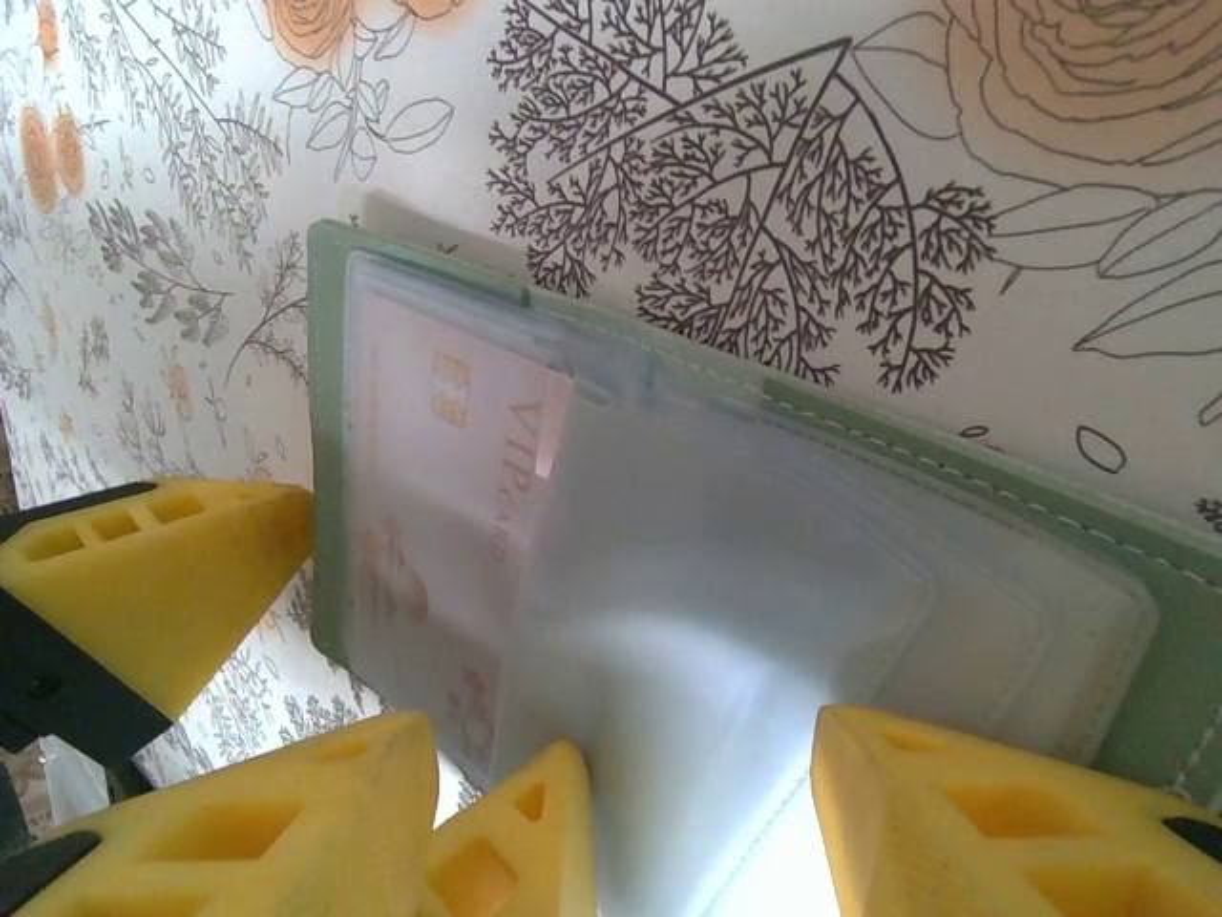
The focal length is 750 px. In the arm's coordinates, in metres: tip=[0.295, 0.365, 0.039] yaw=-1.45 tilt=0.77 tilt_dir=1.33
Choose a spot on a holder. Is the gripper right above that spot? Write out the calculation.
Holder: at (1032, 514)
Spot straight below the gripper: (708, 688)
Error right in the picture ≈ 0.038 m
Error up in the picture ≈ 0.032 m
Picture right, in the arm's axes = (cos(yaw), sin(yaw)) = (cos(-1.45), sin(-1.45)) = (0.121, -0.993)
Picture up, in the arm's axes = (-sin(yaw), cos(yaw)) = (0.993, 0.121)
Move = error right * picture right + error up * picture up = 0.038 * (0.121, -0.993) + 0.032 * (0.993, 0.121) = (0.036, -0.034) m
Target = tip + move = (0.295, 0.365) + (0.036, -0.034) = (0.331, 0.331) m
Length of the move = sqrt(0.036^2 + (-0.034)^2) = 0.050 m
Lined up (within 0.02 m)? 0.050 >= 0.02, so no
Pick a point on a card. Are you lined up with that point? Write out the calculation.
Card: at (451, 514)
Spot straight below the gripper: (708, 688)
Error right in the picture ≈ -0.056 m
Error up in the picture ≈ 0.017 m
Picture right, in the arm's axes = (cos(yaw), sin(yaw)) = (cos(-1.45), sin(-1.45)) = (0.121, -0.993)
Picture up, in the arm's axes = (-sin(yaw), cos(yaw)) = (0.993, 0.121)
Move = error right * picture right + error up * picture up = -0.056 * (0.121, -0.993) + 0.017 * (0.993, 0.121) = (0.010, 0.058) m
Target = tip + move = (0.295, 0.365) + (0.010, 0.058) = (0.305, 0.423) m
Length of the move = sqrt(0.010^2 + 0.058^2) = 0.059 m
Lined up (within 0.02 m)? 0.059 >= 0.02, so no
